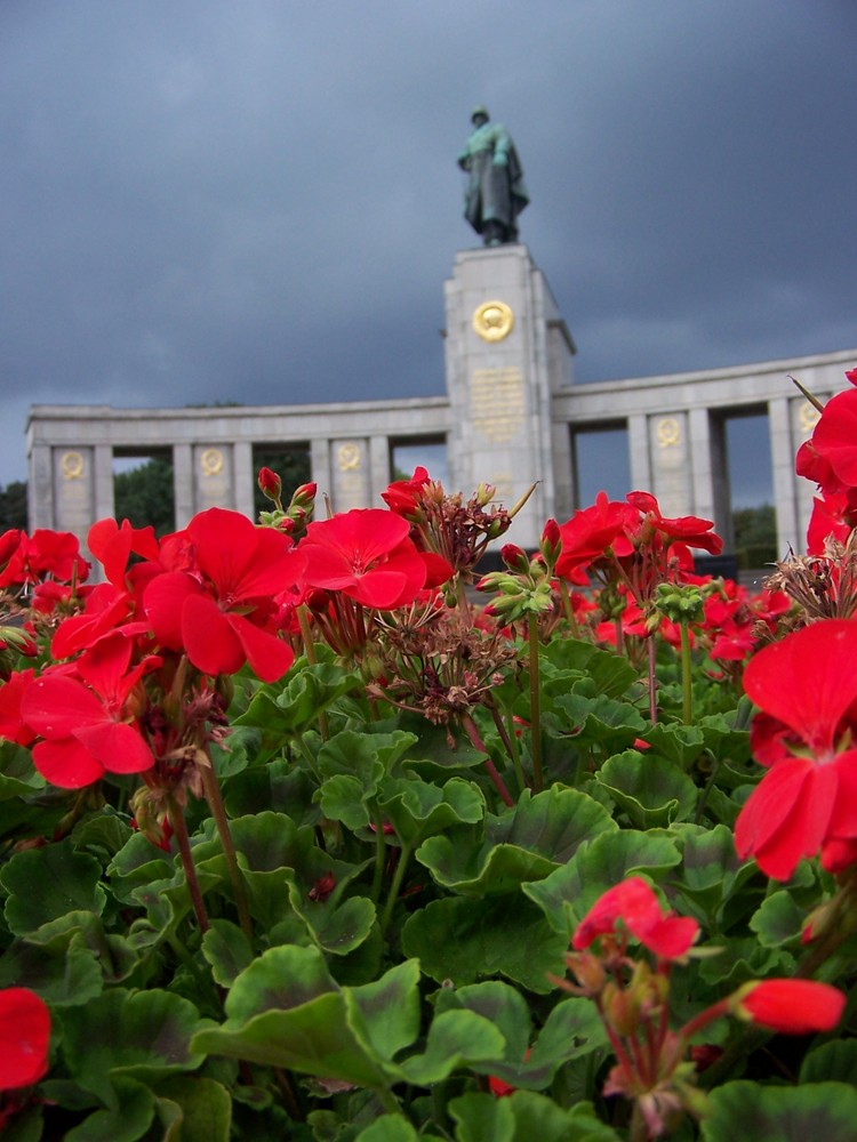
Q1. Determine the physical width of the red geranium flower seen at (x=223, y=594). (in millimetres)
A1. 48 mm, roughly.

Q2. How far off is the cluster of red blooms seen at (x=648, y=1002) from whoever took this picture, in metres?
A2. About 0.364 m from the camera.

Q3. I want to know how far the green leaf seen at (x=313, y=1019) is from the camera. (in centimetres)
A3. About 39.1 cm from the camera.

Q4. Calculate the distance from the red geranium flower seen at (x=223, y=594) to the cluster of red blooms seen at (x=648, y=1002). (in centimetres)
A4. About 19.3 cm, straight-line.

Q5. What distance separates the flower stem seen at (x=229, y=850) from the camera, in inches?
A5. 19.5 in.

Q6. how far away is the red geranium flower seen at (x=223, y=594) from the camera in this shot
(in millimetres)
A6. Around 481 mm.

